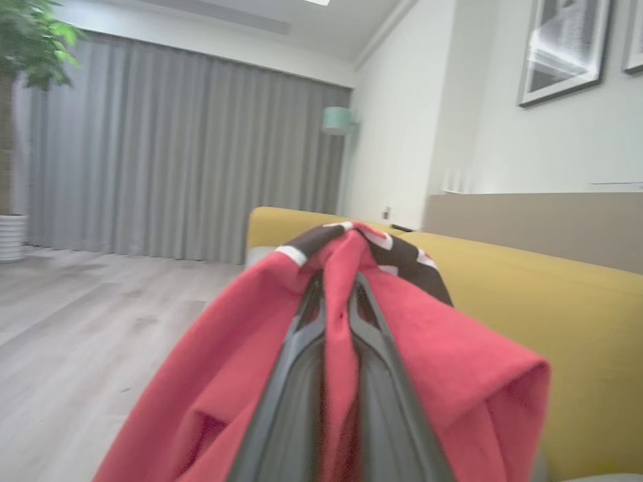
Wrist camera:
The vector from the pale wooden floor at (41, 335) to the spot at pixel (633, 182) has a length of 2.38 m.
From the camera's viewpoint, the closer of the spot at pixel (318, 168) and the spot at pixel (510, 281) is the spot at pixel (510, 281).
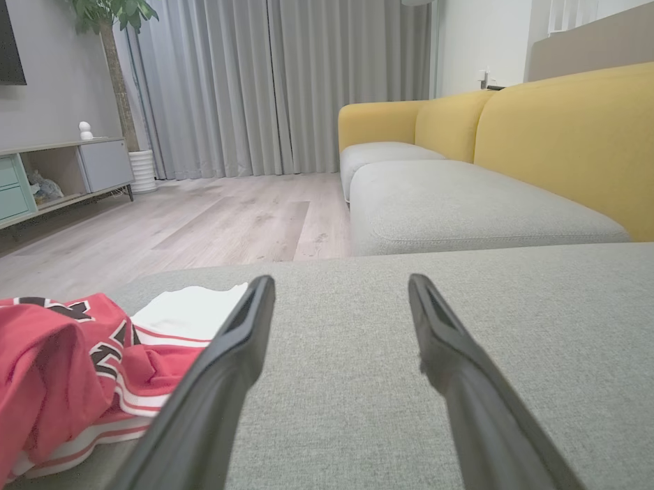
The vector from the spot at pixel (213, 244) to the plant pot at (143, 169) has a length of 1.79 m.
From the camera's viewpoint, the closer of the spot at pixel (274, 205) and the plant pot at (143, 169) is the spot at pixel (274, 205).
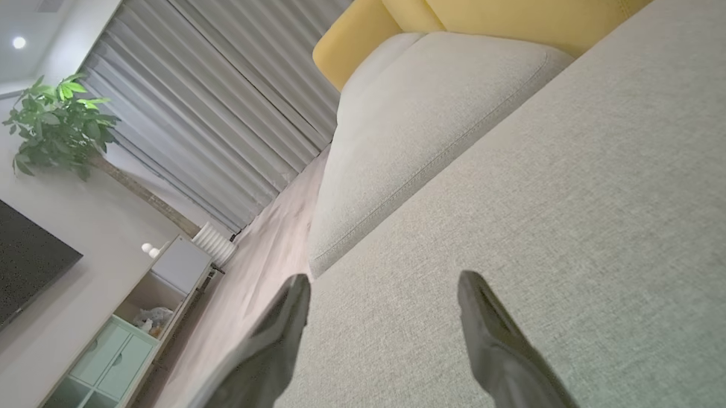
The vector from the leafy green plant at (57, 125) to the spot at pixel (694, 41) has a length of 3.54 m.
From the camera's viewpoint, the closer of the spot at pixel (107, 304) and the spot at pixel (694, 41) is the spot at pixel (694, 41).
